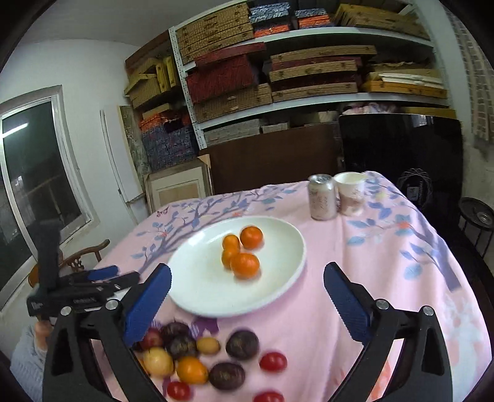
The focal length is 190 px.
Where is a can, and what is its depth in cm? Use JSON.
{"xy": [321, 186], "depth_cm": 37.3}
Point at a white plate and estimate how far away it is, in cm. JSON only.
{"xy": [204, 289], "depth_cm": 29.6}
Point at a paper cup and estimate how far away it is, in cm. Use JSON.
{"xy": [350, 183], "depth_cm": 34.8}
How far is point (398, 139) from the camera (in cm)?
76.4
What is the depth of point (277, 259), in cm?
32.5
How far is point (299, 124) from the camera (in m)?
1.132
